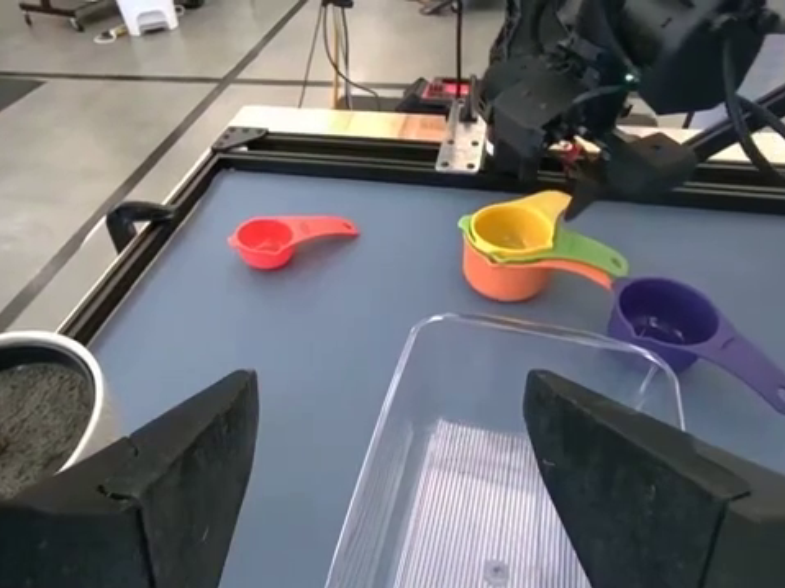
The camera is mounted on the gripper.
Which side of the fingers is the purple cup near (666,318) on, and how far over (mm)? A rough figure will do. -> Right 247 mm.
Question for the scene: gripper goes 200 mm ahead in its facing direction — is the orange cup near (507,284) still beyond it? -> Yes.
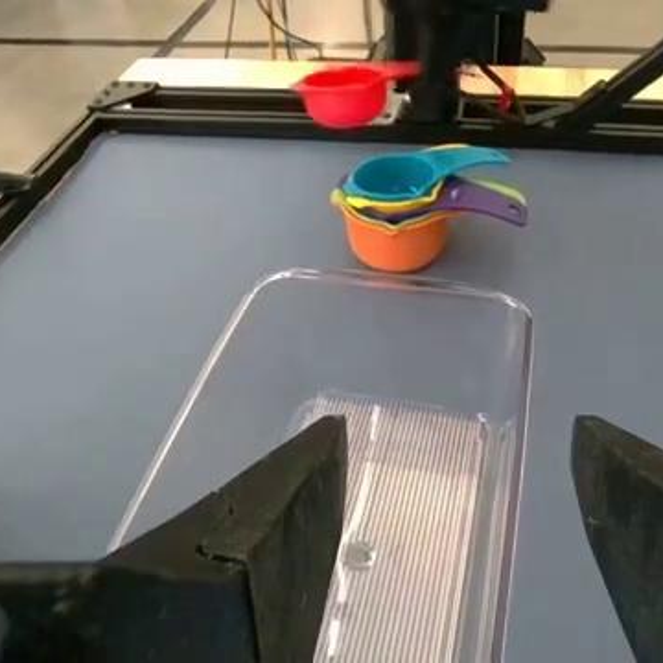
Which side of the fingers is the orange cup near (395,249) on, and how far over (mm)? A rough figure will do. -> Left 20 mm.
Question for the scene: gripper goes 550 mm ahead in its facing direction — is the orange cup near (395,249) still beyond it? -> No.
